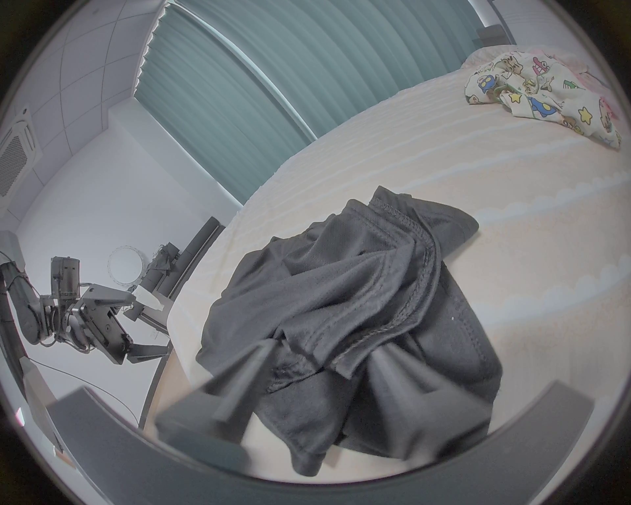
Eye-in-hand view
Question: Is the spot at pixel (207,200) further away from the camera than the spot at pixel (343,196)? Reply YES or NO.
Answer: YES

Question: Is the spot at pixel (244,176) further away from the camera than the spot at pixel (311,164)? Reply YES or NO.
Answer: YES

Question: Is the spot at pixel (251,147) further away from the camera than the spot at pixel (229,187)? Reply YES or NO.
Answer: NO

Question: How far from the camera would you say the spot at pixel (253,199) is? Use m. Answer in a sentence.
Answer: The spot at pixel (253,199) appears at a camera distance of 0.97 metres.

Question: how far is the spot at pixel (244,176) from the spot at pixel (311,164) in real life
Use m. Reply in plain English.
Answer: Straight-line distance, the spot at pixel (311,164) to the spot at pixel (244,176): 1.86 metres.

